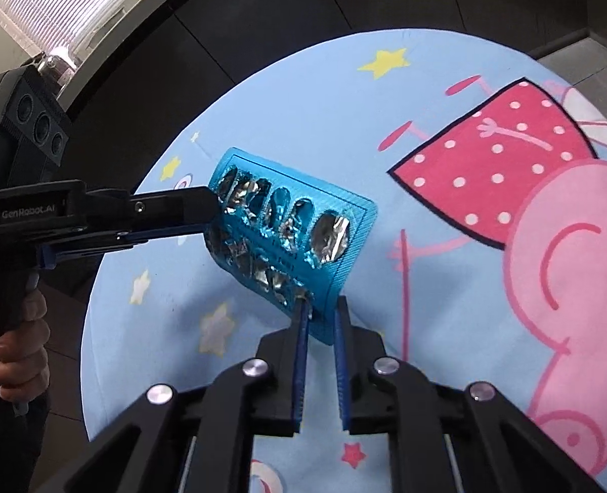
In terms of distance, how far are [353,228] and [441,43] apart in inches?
9.18

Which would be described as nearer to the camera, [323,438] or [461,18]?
[323,438]

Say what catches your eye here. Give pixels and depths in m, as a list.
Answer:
- blue blister pack (290, 221): 0.126 m

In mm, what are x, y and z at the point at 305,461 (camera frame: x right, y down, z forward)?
(-1, 112, 134)

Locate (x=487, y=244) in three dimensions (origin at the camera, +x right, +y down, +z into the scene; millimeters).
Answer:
(91, 0, 134)

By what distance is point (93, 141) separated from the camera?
742 mm

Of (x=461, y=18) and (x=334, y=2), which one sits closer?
(x=334, y=2)

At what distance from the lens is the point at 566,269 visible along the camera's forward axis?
0.344 feet

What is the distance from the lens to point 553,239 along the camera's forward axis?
0.373 ft

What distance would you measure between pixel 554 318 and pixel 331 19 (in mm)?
807

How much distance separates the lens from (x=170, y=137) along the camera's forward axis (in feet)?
2.666

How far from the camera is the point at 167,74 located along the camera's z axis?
661 mm

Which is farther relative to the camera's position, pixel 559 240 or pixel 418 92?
pixel 418 92

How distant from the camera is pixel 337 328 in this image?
0.102m

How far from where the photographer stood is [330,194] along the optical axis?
11.9cm

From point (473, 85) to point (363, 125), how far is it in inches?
3.58

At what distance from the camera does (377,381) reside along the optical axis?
75 millimetres

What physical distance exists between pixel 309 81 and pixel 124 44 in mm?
622
